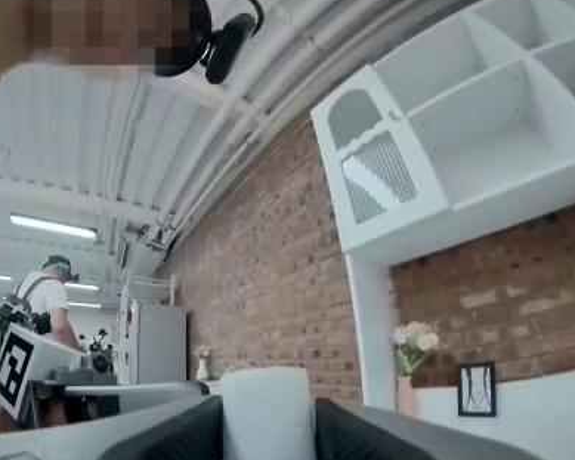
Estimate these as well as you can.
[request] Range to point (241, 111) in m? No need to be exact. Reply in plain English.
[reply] Maybe 1.7 m.
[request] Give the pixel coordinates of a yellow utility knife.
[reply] I can't answer that: there isn't a yellow utility knife in the photo.
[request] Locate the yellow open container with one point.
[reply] I don't see any yellow open container in this image.
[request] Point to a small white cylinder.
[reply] (268, 447)
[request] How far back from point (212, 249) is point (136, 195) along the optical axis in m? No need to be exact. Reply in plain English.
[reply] 0.5 m farther.
